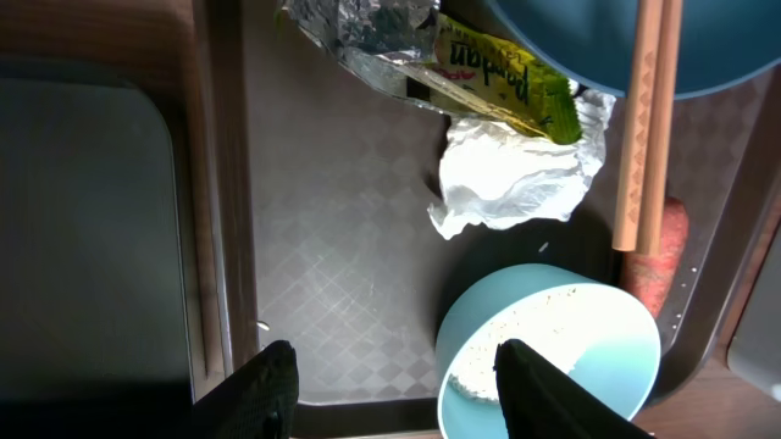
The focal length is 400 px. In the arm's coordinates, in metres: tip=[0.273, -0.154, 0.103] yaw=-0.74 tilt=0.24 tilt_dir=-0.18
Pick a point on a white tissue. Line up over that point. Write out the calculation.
White tissue: pixel (513, 183)
Spot straight below the gripper: (347, 217)
Gap right in the picture ≈ 0.070 m
Gap up in the picture ≈ 0.022 m
Picture right, in the arm's axes = (cos(yaw), sin(yaw)) = (cos(-0.74), sin(-0.74)) = (0.738, -0.674)
Picture up, in the arm's axes = (-sin(yaw), cos(yaw)) = (0.674, 0.738)
Move = gap right × picture right + gap up × picture up = 0.070 × (0.738, -0.674) + 0.022 × (0.674, 0.738) = (0.066, -0.031) m
Goal = tip + move = (0.273, -0.154) + (0.066, -0.031) = (0.339, -0.185) m
Length of the move = √(0.066² + (-0.031)²) = 0.073 m
Lined up before moving (within 0.02 m)? 0.073 ≥ 0.02, so no
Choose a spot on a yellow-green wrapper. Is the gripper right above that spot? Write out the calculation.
Yellow-green wrapper: pixel (507, 73)
Spot straight below the gripper: (347, 217)
Gap right in the picture ≈ 0.067 m
Gap up in the picture ≈ 0.068 m
Picture right, in the arm's axes = (cos(yaw), sin(yaw)) = (cos(-0.74), sin(-0.74)) = (0.738, -0.674)
Picture up, in the arm's axes = (-sin(yaw), cos(yaw)) = (0.674, 0.738)
Move = gap right × picture right + gap up × picture up = 0.067 × (0.738, -0.674) + 0.068 × (0.674, 0.738) = (0.095, 0.005) m
Goal = tip + move = (0.273, -0.154) + (0.095, 0.005) = (0.368, -0.149) m
Length of the move = √(0.095² + 0.005²) = 0.095 m
Lined up (within 0.02 m)? 0.095 ≥ 0.02, so no
